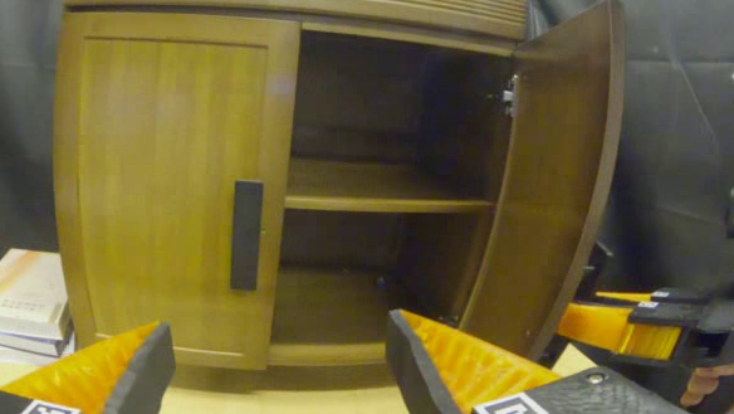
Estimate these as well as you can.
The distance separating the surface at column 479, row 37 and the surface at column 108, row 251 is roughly 21.5 inches.
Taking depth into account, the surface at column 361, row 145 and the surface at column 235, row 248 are 17.8 inches apart.
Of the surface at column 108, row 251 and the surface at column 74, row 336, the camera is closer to the surface at column 108, row 251.
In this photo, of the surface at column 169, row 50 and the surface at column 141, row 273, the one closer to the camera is the surface at column 169, row 50.
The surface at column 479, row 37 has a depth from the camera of 17.4 inches.
